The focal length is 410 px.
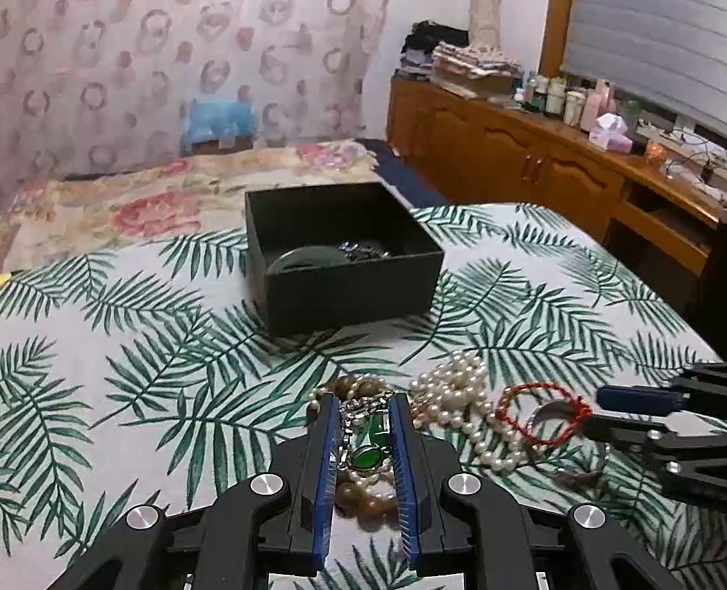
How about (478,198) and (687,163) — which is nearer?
(687,163)

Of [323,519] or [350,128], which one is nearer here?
[323,519]

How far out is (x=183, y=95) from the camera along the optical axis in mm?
1745

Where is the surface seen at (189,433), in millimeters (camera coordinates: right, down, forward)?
(-102, 80, 214)

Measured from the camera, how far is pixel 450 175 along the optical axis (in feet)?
6.283

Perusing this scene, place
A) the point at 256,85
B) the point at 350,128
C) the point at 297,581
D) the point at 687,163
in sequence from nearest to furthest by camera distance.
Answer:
the point at 297,581
the point at 687,163
the point at 256,85
the point at 350,128

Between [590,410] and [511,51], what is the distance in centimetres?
219.3

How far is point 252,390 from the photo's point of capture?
0.245 m

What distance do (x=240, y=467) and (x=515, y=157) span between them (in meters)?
1.617

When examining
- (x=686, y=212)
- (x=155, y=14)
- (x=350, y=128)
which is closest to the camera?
(x=686, y=212)

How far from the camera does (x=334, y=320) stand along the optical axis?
289 mm

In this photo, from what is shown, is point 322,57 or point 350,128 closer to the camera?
point 322,57

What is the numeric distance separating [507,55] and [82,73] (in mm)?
2182

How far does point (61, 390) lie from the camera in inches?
8.58

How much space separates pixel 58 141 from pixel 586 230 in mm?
2395

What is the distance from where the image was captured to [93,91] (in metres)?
1.483

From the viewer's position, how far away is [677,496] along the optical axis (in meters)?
0.134

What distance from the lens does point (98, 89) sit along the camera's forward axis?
1490 mm

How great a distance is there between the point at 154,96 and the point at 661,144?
2.281 metres

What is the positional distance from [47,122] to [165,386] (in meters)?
2.087

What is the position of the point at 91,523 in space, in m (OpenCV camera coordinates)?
(-0.145, 0.120, 0.156)

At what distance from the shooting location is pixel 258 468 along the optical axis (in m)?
0.203

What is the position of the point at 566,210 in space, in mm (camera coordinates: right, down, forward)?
(741, -314, 1342)
